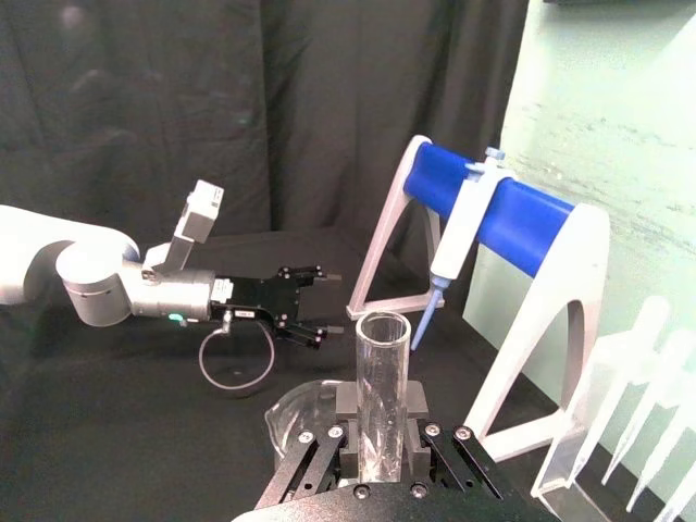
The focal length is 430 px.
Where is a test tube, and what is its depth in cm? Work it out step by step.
Position in the image: (383, 332)
Edges: (358, 397), (405, 397)
Apparent size = 405 - 358 = 47 px
True size ≈ 1.5 cm
Distance from the camera = focal length * true size / apparent size = 430 * 1.5 / 47 = 13.7 cm
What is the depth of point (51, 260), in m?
0.46
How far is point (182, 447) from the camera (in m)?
0.43
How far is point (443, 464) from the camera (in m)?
0.13
